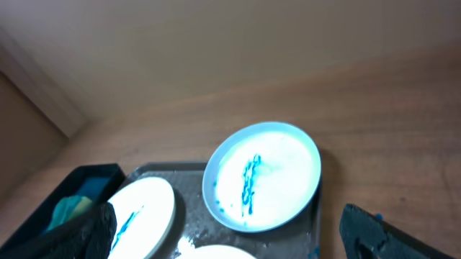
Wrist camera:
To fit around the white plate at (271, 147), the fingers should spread 0.182 m.
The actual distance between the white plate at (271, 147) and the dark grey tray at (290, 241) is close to 0.148 m.
